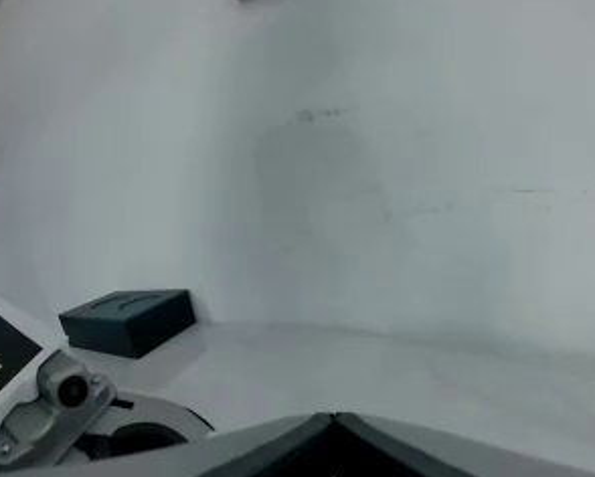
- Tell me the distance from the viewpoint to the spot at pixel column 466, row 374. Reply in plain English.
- The distance between the lens and the spot at pixel column 466, row 374 is 11 inches.
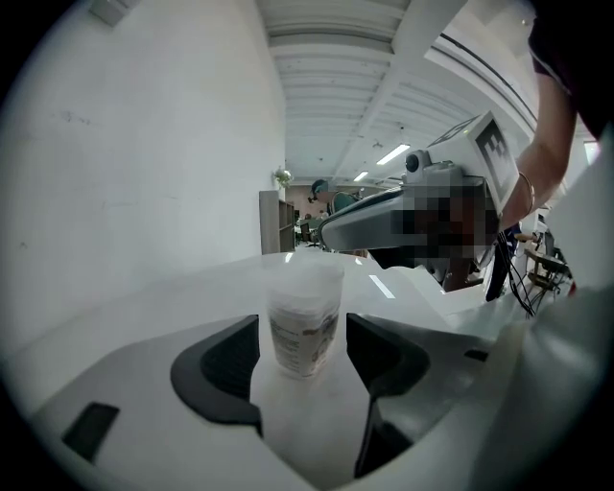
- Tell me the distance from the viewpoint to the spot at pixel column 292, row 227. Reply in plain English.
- The distance between the lens and the spot at pixel column 292, row 227 is 66 inches.
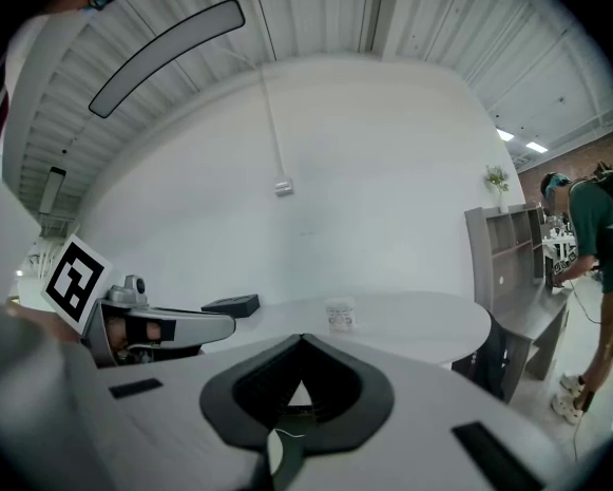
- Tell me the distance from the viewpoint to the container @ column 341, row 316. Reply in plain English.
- The distance between the lens and the container @ column 341, row 316 is 14 inches.
